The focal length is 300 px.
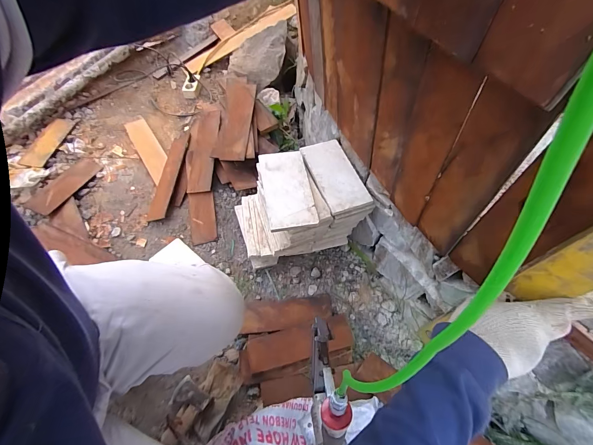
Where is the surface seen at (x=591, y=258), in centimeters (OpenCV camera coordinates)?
(28.8, 3.5, 29.5)

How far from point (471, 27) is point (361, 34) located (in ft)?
0.80

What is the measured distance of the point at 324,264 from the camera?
833 mm

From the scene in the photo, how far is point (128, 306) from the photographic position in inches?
16.08

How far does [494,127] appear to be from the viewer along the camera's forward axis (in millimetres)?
322

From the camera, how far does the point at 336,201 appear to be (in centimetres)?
65.2

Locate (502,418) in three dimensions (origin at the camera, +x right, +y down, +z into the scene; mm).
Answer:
(436, 415, 642)

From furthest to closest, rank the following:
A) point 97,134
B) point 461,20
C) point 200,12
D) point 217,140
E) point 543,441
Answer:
1. point 97,134
2. point 217,140
3. point 543,441
4. point 461,20
5. point 200,12

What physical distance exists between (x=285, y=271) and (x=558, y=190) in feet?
2.48

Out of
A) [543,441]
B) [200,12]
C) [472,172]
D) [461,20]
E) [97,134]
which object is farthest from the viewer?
[97,134]

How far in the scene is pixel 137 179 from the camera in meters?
1.03

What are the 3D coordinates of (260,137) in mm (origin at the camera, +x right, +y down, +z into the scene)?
(-125, -296, 1048)

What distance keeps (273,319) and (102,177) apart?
0.77m

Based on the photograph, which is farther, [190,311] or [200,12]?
[190,311]

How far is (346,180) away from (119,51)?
45.88 inches

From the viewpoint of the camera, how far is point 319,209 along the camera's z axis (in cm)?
64.3

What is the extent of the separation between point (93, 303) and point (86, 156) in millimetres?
888

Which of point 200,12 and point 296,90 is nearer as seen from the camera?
point 200,12

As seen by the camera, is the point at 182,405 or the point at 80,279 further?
the point at 182,405

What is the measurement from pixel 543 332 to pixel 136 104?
56.65 inches

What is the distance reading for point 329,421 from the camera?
0.41 metres

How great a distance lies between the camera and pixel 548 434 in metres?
0.58

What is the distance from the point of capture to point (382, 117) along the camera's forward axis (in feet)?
1.67
